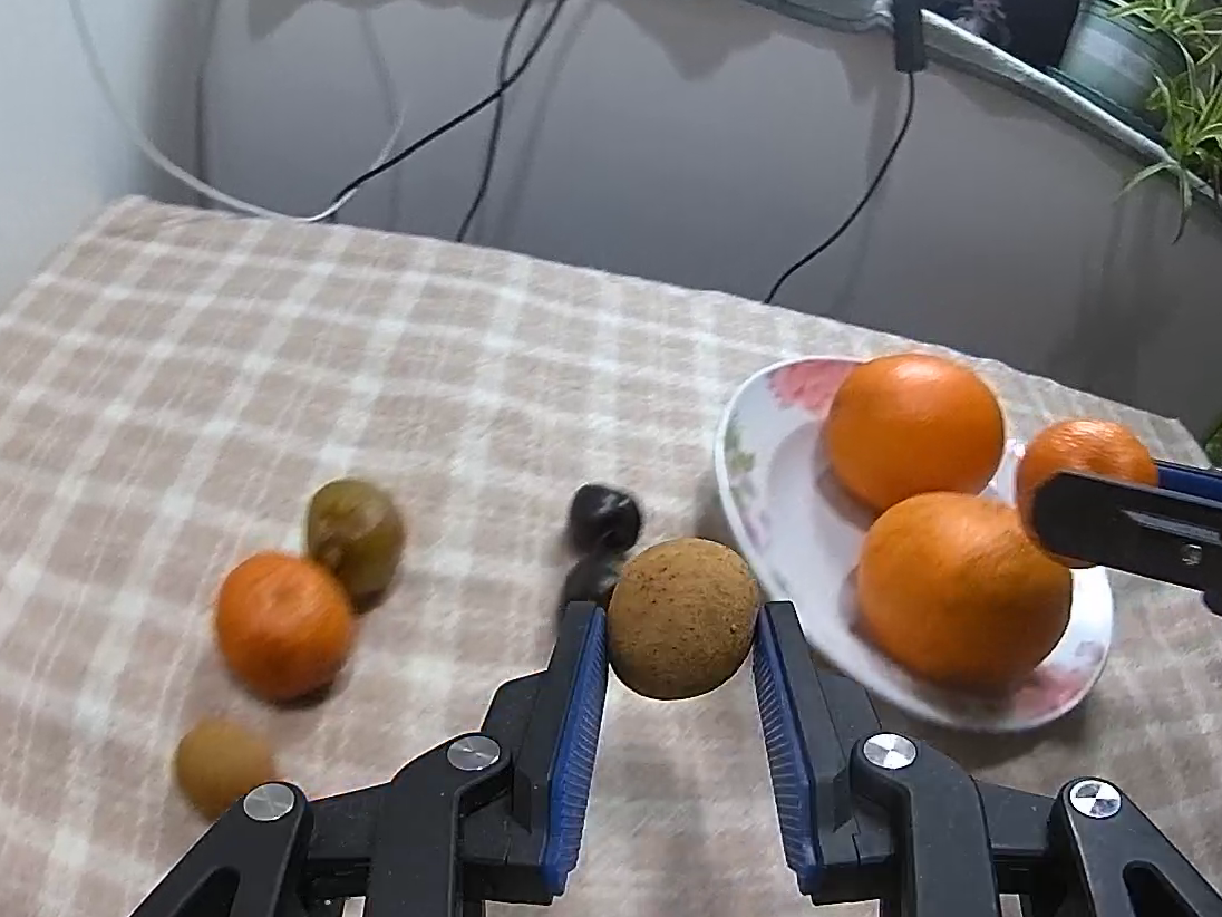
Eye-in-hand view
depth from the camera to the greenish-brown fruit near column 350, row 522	18cm
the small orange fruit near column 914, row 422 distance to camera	24cm
